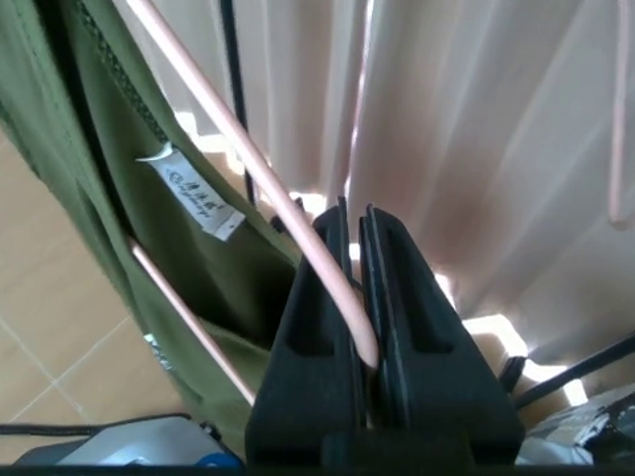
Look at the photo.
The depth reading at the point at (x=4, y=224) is one hundred twenty-seven centimetres.
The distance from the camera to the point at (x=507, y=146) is sixty-seven centimetres.
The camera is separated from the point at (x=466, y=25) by fifty-seven centimetres.
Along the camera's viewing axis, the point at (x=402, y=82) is seventy centimetres out.
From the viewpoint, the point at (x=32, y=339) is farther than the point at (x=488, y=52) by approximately fifty-three centimetres.
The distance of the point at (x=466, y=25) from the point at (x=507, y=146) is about twenty centimetres.
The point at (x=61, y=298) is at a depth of one hundred fifteen centimetres.
